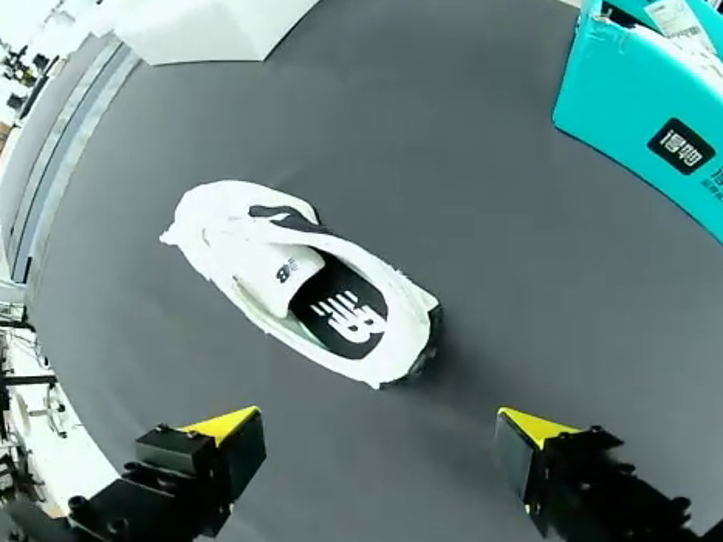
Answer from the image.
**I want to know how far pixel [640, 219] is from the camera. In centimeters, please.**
About 24 cm.

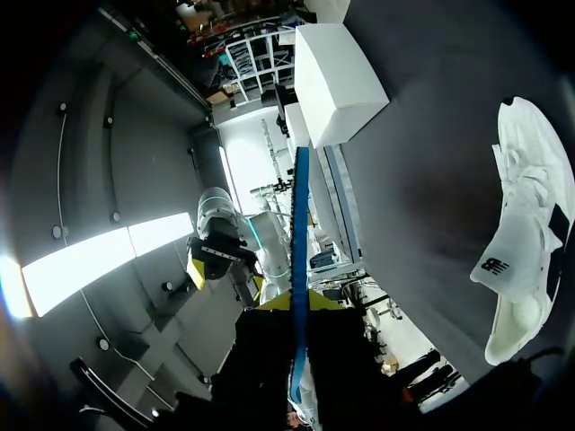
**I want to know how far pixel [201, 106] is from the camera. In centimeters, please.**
About 379 cm.

